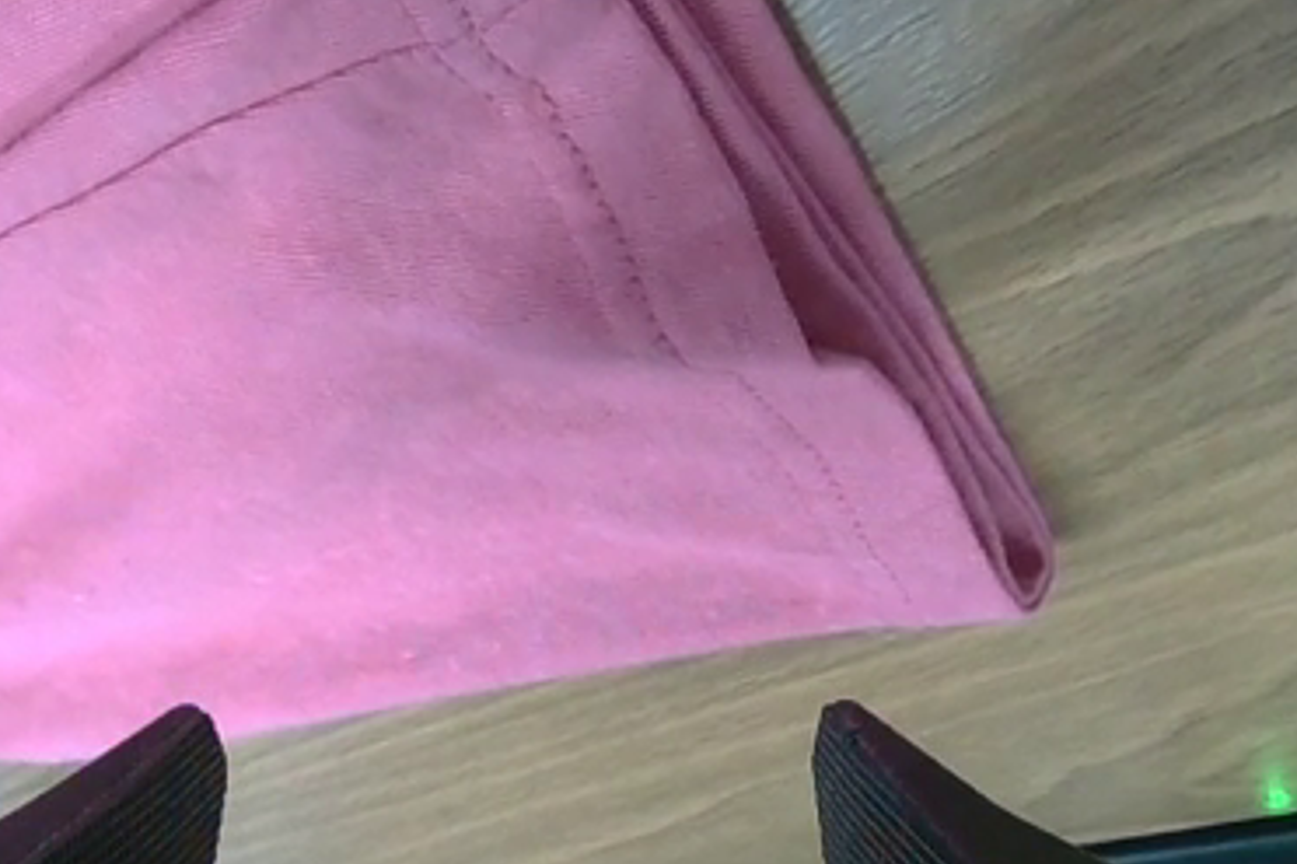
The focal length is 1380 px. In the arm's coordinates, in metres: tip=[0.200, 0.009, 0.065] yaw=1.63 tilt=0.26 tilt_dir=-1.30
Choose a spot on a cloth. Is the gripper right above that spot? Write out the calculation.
Cloth: at (124, 211)
Spot straight below the gripper: (613, 401)
Offset right in the image ≈ -0.065 m
Offset up in the image ≈ 0.016 m
Image right, in the arm's axes = (cos(yaw), sin(yaw)) = (cos(1.63), sin(1.63)) = (-0.059, 0.998)
Image up, in the arm's axes = (-sin(yaw), cos(yaw)) = (-0.998, -0.059)
Move = offset right × image right + offset up × image up = -0.065 × (-0.059, 0.998) + 0.016 × (-0.998, -0.059) = (-0.012, -0.066) m
New position = tip + move = (0.200, 0.009) + (-0.012, -0.066) = (0.188, -0.057) m
Length of the move = √((-0.012)² + (-0.066)²) = 0.067 m
Lined up (within 0.02 m)? 0.067 ≥ 0.02, so no
